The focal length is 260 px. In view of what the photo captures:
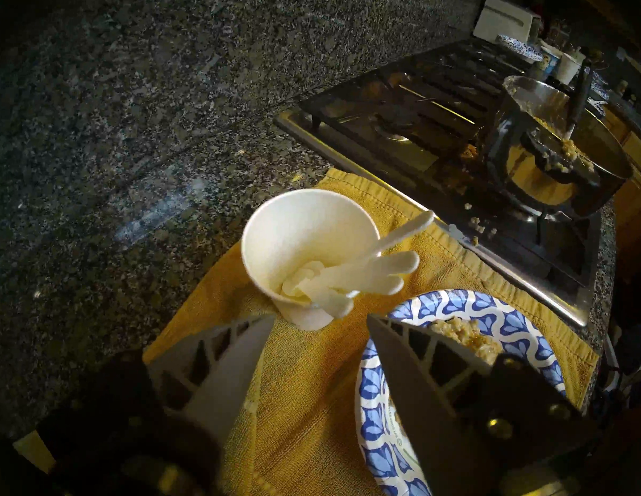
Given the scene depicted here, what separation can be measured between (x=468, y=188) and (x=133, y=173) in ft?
1.49

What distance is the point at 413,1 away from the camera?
1.696 feet

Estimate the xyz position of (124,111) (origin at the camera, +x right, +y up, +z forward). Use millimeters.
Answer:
(-239, 167, 271)

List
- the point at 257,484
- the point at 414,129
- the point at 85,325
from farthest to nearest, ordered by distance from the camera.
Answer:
the point at 414,129 → the point at 85,325 → the point at 257,484

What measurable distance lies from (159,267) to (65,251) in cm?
14.5

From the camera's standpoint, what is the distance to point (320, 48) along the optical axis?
435mm

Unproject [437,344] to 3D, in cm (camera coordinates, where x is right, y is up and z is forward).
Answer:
(4.1, -3.4, 8.8)

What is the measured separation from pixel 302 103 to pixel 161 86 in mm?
208

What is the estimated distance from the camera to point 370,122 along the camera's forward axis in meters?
0.39

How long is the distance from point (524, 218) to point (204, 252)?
385 mm

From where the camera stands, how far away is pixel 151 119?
0.30m

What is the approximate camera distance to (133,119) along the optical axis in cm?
28.5

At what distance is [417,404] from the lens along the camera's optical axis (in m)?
0.08

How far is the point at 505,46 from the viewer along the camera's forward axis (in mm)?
695

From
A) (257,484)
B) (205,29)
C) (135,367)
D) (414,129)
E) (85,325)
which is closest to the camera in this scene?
(135,367)

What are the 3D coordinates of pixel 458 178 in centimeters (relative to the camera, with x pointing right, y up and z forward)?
(18.3, 9.2, 32.9)

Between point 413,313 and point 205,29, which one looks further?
point 205,29

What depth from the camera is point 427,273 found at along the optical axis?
0.883ft

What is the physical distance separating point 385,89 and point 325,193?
38.7 cm

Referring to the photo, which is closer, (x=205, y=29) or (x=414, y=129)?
(x=205, y=29)

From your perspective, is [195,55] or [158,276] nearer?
[158,276]

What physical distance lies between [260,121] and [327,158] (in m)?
0.15

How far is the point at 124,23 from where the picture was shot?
203mm
